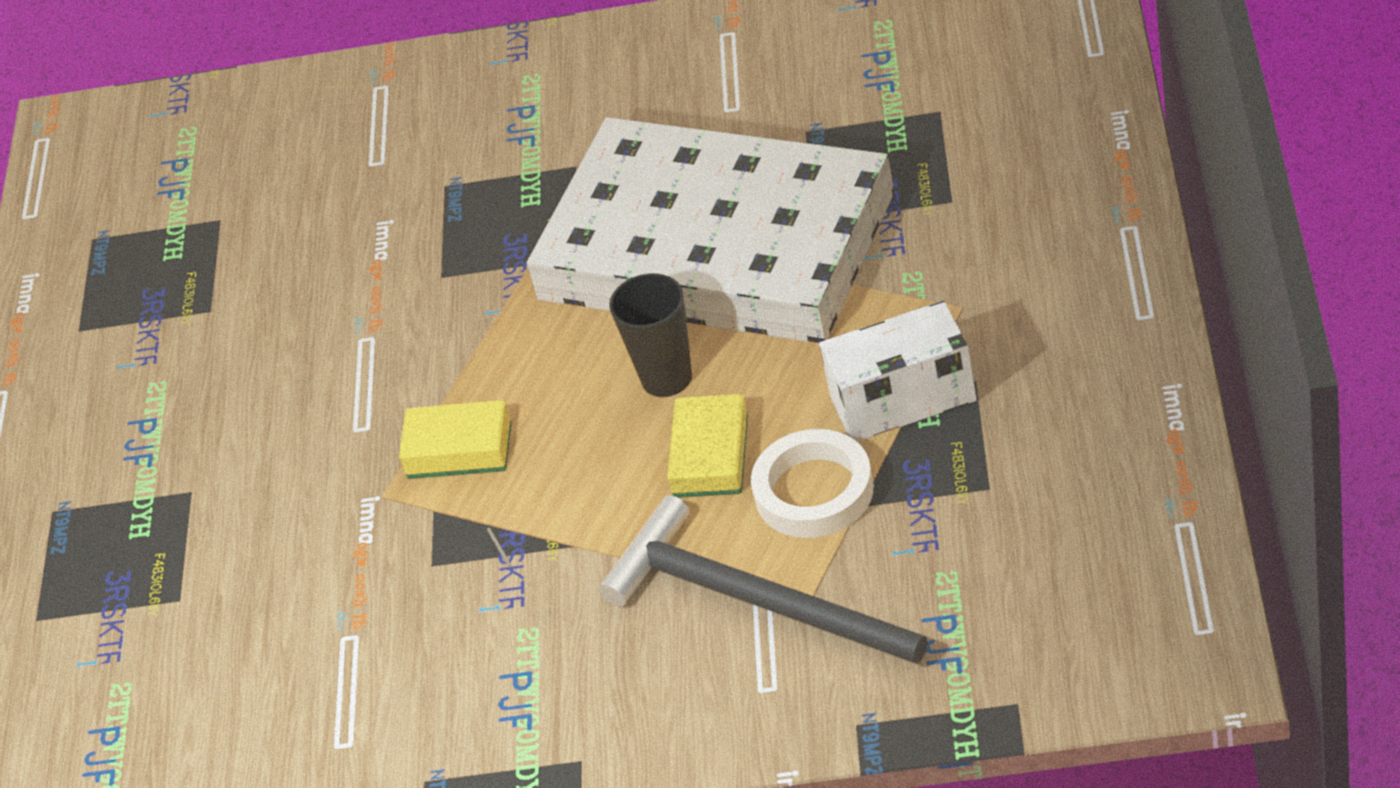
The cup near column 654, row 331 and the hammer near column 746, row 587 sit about 0.27 meters from each other.
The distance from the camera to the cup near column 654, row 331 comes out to 2.76 meters.
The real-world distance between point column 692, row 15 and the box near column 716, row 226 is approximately 0.38 meters.
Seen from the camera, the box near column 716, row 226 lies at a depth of 2.90 meters.
